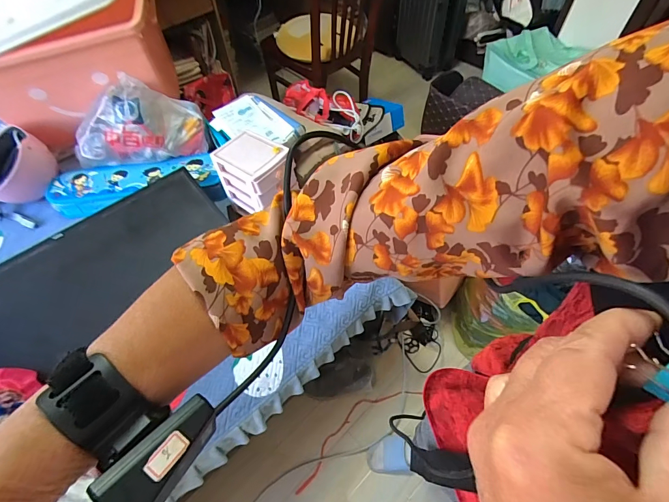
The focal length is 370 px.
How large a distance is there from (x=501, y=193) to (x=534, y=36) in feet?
7.887

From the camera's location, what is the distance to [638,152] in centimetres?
14.2

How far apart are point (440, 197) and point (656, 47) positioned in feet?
0.328

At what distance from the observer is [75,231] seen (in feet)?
3.173

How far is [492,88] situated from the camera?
6.732 feet

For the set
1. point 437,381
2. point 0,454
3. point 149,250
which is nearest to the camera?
point 0,454

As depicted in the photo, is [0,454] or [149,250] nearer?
[0,454]

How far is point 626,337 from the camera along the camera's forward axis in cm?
13.6

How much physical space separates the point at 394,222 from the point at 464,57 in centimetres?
262.9

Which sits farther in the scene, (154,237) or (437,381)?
(154,237)

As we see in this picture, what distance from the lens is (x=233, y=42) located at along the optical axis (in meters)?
2.282

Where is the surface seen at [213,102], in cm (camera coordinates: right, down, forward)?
(-62.3, -76.7, 189.0)

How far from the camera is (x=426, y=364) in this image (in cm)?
133.6

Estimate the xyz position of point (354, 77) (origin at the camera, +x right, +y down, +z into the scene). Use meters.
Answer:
(0.112, -0.977, 2.062)

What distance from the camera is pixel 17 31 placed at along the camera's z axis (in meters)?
0.997

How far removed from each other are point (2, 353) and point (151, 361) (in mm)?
896

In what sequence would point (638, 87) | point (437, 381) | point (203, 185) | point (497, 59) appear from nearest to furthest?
point (638, 87), point (437, 381), point (203, 185), point (497, 59)

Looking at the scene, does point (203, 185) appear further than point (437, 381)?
Yes

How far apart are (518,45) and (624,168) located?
2.332 metres

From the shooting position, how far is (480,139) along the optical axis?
18.5cm

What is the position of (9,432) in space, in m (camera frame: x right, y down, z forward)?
(-0.158, 0.088, 0.178)

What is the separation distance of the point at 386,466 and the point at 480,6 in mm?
2568

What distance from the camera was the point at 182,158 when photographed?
1.144 metres
